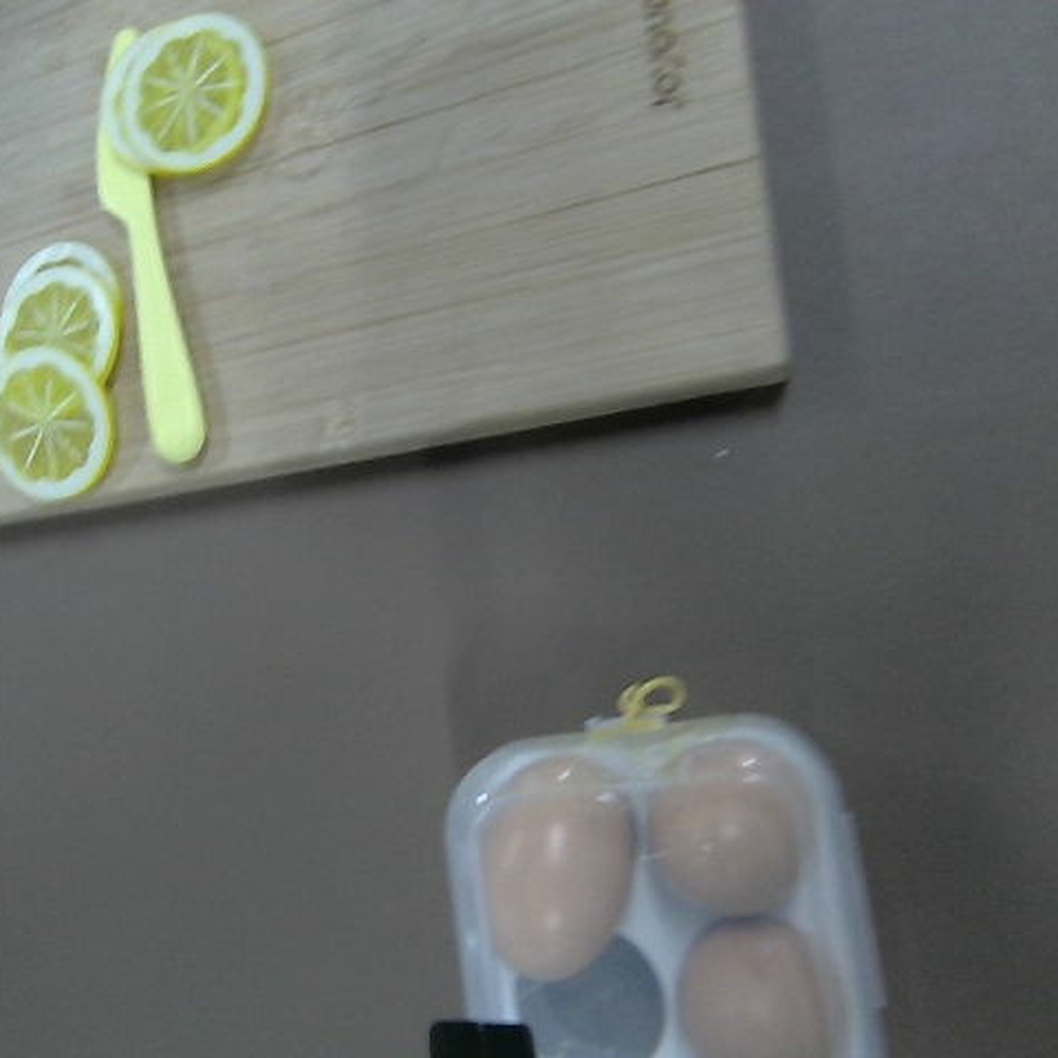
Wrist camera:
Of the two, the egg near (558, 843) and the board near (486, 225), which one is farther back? board
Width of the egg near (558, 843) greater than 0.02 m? yes
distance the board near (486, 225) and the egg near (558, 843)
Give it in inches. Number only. 7.6
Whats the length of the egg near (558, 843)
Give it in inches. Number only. 2.2
